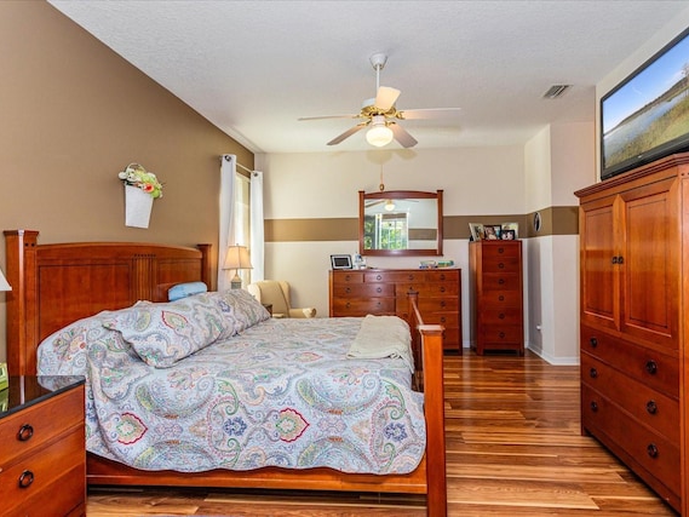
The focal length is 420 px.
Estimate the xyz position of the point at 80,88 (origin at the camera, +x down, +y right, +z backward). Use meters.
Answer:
(-1.03, -1.59, -2.59)

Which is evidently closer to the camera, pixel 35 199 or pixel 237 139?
pixel 35 199

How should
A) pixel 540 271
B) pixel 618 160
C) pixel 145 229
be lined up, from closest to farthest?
pixel 618 160, pixel 145 229, pixel 540 271

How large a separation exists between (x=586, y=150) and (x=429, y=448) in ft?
13.4

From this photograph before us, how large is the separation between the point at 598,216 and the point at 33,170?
322cm

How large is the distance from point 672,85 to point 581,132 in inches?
101

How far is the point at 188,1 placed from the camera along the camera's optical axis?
7.69 feet

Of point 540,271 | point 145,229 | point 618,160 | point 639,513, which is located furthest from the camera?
point 540,271

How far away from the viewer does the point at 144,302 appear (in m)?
2.84

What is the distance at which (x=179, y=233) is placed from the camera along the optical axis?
372 cm

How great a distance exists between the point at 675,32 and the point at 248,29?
2.62 metres

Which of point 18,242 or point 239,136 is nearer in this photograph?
point 18,242

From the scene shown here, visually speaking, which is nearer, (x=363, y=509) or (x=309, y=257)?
(x=363, y=509)

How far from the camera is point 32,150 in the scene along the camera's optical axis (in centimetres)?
225

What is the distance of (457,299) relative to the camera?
507 centimetres

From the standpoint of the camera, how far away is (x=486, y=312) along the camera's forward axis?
5.02m

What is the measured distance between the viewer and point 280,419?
78.2 inches

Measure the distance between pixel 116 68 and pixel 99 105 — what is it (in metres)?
0.36

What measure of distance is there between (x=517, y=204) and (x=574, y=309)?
1.60 metres

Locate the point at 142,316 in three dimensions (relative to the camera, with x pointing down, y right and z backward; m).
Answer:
(0.32, -1.10, -2.33)

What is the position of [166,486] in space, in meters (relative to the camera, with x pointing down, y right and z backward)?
(1.20, -0.94, -2.24)

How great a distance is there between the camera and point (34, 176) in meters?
2.26

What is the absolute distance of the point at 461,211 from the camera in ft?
18.1
